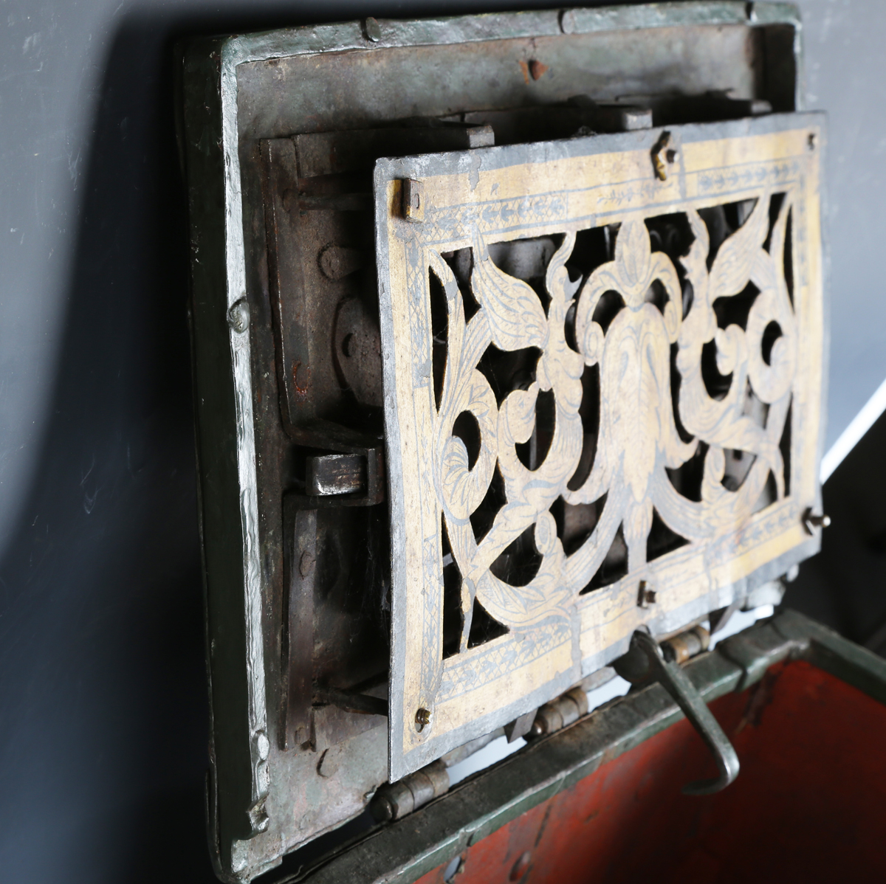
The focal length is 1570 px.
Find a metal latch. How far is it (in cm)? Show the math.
Location: (684, 696)
Endpoints: (638, 629), (730, 781)
Span in pixels = sqrt((730 - 638)^2 + (781 - 629)^2) = 178 px
True span ≈ 7.2 cm
Distance = focal length * true span / span in pixels = 1570 * 7.2 / 178 = 63.5 cm
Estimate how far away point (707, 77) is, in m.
0.657
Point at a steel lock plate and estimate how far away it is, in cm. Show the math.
Location: (592, 402)
Endpoints: (402, 774), (698, 128)
Span in pixels = sqrt((698 - 402)^2 + (774 - 128)^2) = 711 px
True span ≈ 26.4 cm
Distance = focal length * true span / span in pixels = 1570 * 26.4 / 711 = 58.3 cm
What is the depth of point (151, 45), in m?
0.501
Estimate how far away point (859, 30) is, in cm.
72.6
